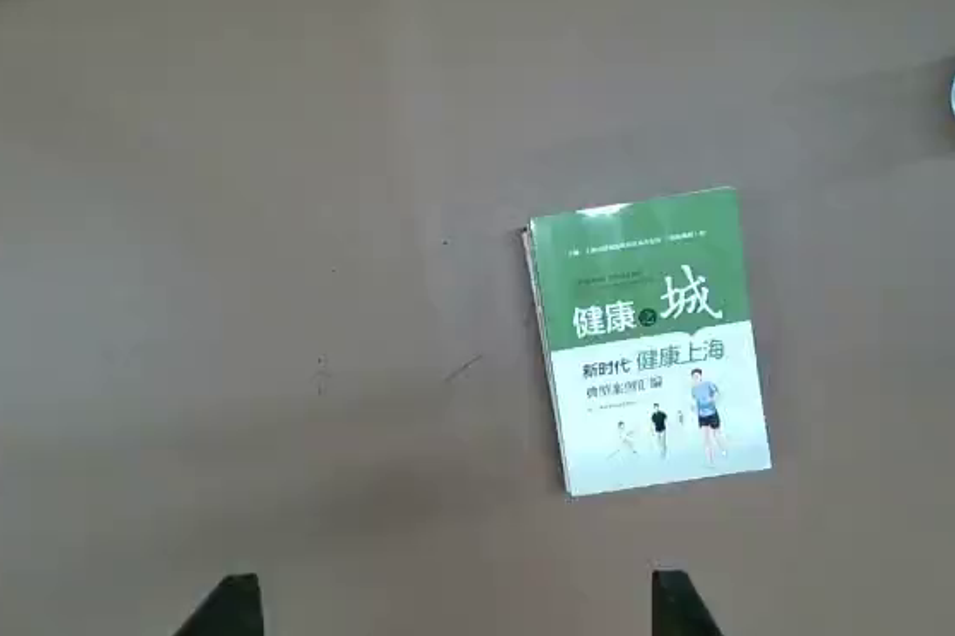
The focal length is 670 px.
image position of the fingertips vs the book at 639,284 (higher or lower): lower
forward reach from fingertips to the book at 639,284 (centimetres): 40.8
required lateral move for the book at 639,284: right
